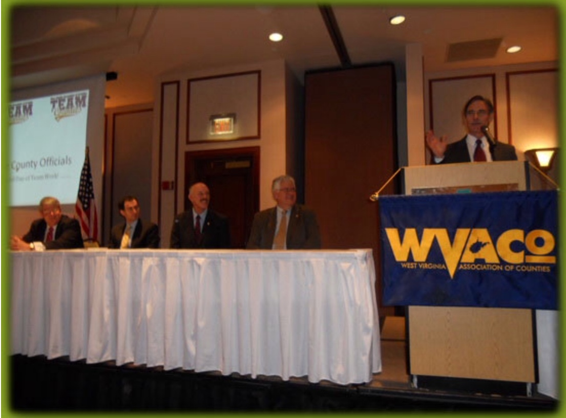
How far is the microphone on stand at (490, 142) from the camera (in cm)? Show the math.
Edges: (483, 127), (494, 160)
Real span ≈ 20.3 cm
Span in pixels = √((494 - 483)² + (160 - 127)²) = 35 px
Focal length ≈ 370 px
Depth = focal length · real span / span in pixels = 370 · 20.3 / 35 = 214.6 cm
